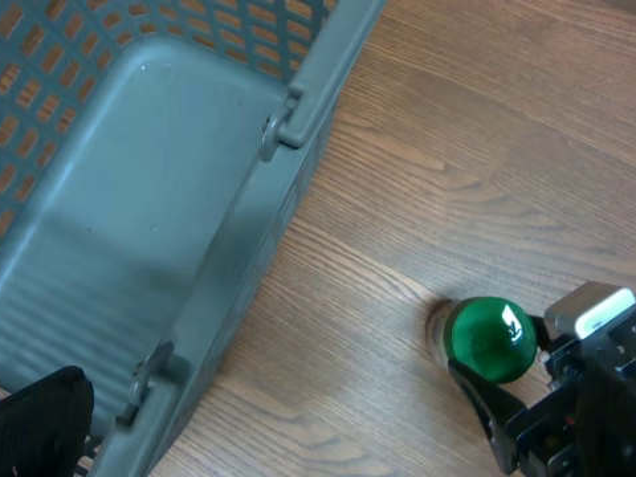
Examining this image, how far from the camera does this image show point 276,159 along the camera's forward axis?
159 mm

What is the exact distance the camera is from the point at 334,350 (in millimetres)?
408

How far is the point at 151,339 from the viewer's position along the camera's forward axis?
1.326 ft

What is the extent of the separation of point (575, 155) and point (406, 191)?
7.05 inches

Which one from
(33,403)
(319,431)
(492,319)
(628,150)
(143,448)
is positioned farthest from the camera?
(628,150)

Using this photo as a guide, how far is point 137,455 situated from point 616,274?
0.446 meters

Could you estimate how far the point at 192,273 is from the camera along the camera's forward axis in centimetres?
41.5

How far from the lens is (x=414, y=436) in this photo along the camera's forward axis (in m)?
0.393

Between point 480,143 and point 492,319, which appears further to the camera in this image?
point 480,143

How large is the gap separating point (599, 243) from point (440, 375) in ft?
0.674

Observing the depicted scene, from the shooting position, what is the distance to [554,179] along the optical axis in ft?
1.419

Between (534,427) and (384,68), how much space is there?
1.199 ft

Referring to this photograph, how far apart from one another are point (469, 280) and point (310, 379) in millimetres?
180

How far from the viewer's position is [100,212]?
0.428 meters

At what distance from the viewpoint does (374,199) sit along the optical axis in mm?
434

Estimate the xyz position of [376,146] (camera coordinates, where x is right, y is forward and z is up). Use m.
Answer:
(0.061, 0.444, 0.095)

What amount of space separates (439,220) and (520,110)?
0.487 feet

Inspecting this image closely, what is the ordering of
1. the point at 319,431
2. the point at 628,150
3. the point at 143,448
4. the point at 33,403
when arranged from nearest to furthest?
the point at 33,403 < the point at 143,448 < the point at 319,431 < the point at 628,150

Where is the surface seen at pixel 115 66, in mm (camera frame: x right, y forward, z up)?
(-210, 445, 178)

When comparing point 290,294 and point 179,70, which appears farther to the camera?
point 179,70

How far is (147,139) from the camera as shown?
17.39 inches

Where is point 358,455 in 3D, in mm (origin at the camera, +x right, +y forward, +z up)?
(37, 391, -198)

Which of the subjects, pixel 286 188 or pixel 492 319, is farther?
pixel 492 319
